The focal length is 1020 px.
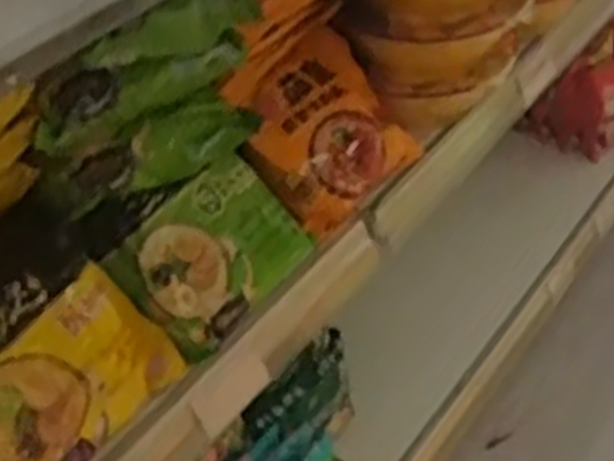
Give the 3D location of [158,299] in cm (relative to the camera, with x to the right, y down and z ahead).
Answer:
(-10.3, 4.8, 71.5)

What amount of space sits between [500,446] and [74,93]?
34.21 inches

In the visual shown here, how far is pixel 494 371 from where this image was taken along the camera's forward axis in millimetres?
1376

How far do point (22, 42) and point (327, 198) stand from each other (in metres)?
0.297

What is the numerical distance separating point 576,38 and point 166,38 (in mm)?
577

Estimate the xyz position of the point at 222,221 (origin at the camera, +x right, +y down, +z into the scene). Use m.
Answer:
(-0.062, -0.006, 0.752)

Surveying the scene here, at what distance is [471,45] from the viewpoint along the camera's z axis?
0.889 m

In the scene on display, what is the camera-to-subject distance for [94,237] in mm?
704

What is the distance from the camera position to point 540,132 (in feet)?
5.463

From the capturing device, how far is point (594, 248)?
5.013 feet

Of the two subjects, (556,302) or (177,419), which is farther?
(556,302)

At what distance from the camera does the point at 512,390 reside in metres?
1.373

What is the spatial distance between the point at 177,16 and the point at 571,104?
1.029 meters

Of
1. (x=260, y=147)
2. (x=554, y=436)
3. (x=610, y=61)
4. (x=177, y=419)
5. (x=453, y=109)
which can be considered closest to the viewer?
(x=177, y=419)

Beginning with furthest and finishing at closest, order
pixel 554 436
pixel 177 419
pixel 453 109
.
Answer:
pixel 554 436
pixel 453 109
pixel 177 419

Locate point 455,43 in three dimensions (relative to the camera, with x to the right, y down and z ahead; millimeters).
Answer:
(130, -163, 887)

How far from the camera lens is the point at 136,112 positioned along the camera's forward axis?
69.8cm

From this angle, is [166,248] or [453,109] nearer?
[166,248]

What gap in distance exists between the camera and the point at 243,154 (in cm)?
80.6

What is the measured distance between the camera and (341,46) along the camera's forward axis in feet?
2.877

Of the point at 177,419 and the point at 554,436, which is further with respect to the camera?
the point at 554,436

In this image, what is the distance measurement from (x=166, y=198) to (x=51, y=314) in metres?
0.128

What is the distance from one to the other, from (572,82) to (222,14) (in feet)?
3.355
